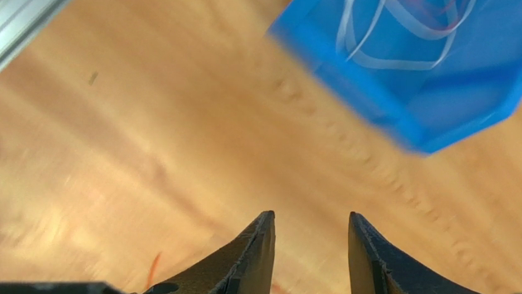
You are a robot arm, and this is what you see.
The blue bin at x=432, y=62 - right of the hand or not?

Yes.

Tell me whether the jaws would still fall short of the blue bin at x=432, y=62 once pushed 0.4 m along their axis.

No.

